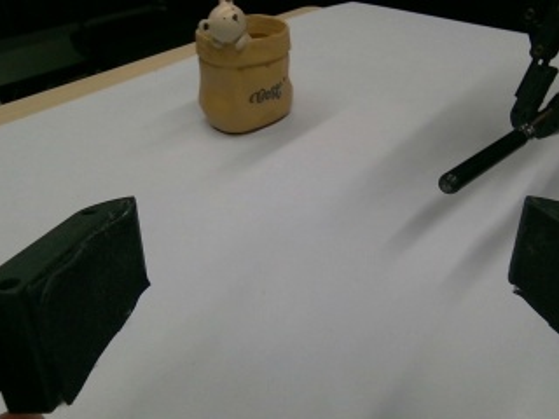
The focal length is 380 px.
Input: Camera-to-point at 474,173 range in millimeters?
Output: 198
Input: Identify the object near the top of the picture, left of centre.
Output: It is a small tan pot shaped like a sack, with a white animal figure on its rim.
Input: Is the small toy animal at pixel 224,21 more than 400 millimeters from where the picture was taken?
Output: No.
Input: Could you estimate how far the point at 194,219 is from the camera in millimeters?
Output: 259
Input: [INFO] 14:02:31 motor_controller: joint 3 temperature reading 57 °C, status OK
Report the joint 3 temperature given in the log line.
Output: 57 °C
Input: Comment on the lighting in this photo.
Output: The lighting is rather dim, with soft shadows on the white surface and a dark background.
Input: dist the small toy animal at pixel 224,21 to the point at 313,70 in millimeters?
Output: 185
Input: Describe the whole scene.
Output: A white tabletop is seen from between two dark gripper fingers at the left and right edges. A tan sack-shaped pot with a little white animal figure on its rim stands toward the back. On the right, a black rod-like tool or part extends over the table, and the background is dark.
